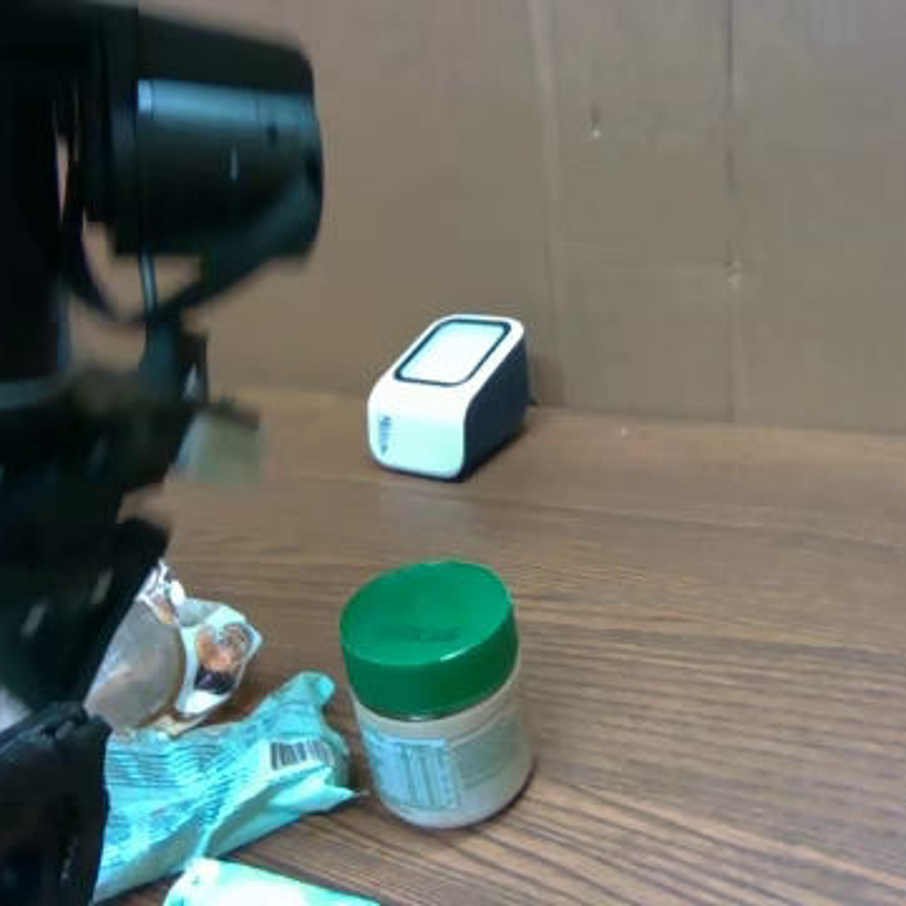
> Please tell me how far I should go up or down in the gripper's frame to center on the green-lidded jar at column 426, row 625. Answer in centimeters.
down 11.3 cm
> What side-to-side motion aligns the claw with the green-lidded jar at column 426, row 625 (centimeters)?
left 4.1 cm
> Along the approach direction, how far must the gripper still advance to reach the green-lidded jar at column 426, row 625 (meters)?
0.175 m
